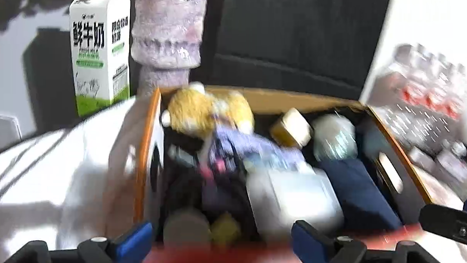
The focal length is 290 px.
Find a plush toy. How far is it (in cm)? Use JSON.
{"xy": [194, 112], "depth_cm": 32.6}
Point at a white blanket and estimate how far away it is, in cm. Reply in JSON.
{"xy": [53, 189], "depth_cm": 26.1}
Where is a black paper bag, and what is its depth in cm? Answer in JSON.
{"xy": [301, 25], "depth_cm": 38.9}
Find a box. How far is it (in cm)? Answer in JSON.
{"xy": [100, 10], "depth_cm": 33.7}
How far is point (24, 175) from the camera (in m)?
0.246
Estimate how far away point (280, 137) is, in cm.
36.8
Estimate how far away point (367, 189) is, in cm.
29.5
